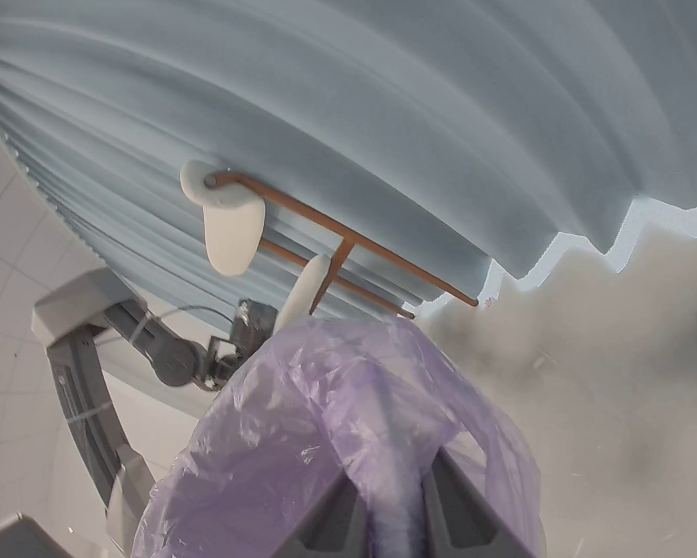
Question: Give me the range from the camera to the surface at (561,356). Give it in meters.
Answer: 0.378 m

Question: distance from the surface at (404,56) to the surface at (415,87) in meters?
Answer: 0.066 m

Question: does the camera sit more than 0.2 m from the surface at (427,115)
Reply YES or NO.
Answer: YES

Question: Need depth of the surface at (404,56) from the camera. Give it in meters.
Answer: 0.275 m

